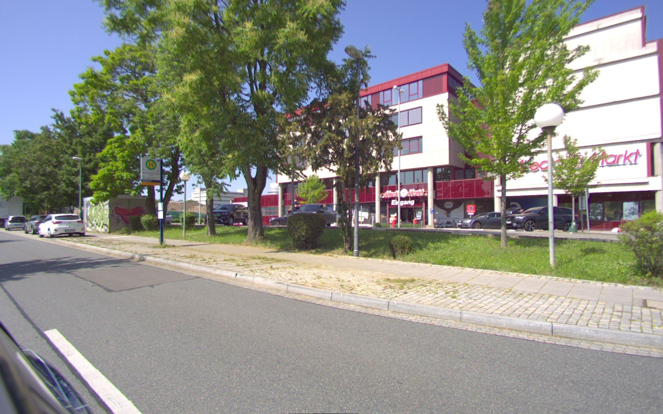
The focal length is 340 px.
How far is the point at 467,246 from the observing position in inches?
407

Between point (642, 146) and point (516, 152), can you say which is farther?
point (642, 146)

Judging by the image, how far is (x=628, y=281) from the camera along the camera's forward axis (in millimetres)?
6331

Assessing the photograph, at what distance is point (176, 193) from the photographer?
25.6 m

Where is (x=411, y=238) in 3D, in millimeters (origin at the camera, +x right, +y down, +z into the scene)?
(3022, 1131, 12241)

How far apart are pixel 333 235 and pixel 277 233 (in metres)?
3.54

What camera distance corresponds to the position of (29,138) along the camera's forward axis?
4208 centimetres

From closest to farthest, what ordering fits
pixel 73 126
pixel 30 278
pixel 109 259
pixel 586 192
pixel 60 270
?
pixel 30 278 < pixel 60 270 < pixel 109 259 < pixel 586 192 < pixel 73 126

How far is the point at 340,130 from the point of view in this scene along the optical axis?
1068 cm

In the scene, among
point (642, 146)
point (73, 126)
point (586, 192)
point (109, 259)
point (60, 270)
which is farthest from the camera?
point (73, 126)

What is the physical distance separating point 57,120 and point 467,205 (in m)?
46.3

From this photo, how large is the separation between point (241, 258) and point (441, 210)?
124 feet

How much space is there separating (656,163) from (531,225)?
22.3 metres

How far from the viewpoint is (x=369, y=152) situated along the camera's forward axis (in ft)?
32.9

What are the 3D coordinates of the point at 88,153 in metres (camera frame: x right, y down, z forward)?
(-23.24, -4.94, 33.62)

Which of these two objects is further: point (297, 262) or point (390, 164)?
point (390, 164)

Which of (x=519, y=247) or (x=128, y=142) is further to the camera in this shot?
(x=128, y=142)

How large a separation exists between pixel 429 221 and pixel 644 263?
34412 mm

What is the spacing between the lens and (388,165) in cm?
1069

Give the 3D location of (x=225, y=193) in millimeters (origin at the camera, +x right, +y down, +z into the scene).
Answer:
(-4686, -548, 15966)

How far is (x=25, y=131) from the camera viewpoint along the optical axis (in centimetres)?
4192

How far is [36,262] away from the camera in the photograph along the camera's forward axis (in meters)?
10.9

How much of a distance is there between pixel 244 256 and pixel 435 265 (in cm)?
570
